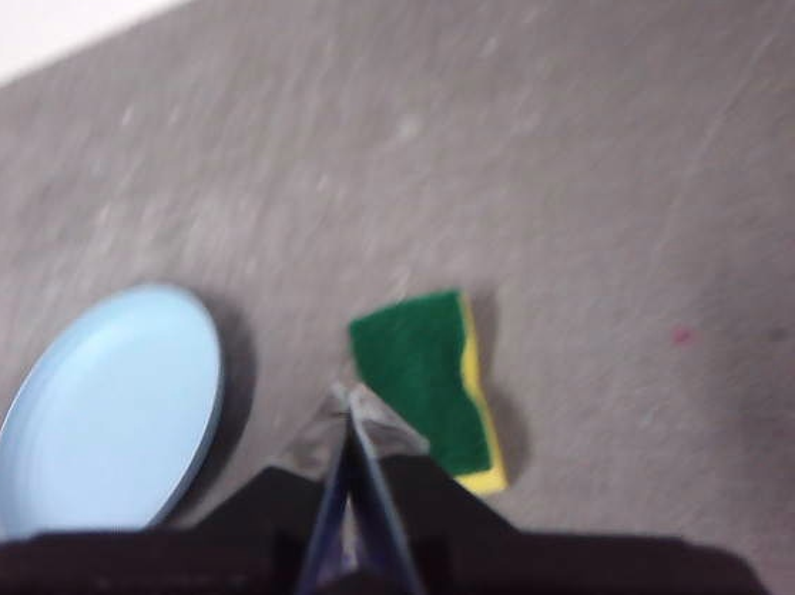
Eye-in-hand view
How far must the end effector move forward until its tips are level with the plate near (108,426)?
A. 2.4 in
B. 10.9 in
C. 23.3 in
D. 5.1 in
B.
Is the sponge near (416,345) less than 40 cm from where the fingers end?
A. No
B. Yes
B.
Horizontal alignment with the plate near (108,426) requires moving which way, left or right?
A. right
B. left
B.
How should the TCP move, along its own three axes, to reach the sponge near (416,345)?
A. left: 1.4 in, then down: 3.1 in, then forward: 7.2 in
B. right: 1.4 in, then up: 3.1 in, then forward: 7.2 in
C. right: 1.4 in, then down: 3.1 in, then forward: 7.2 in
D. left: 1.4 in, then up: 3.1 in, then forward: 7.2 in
C.
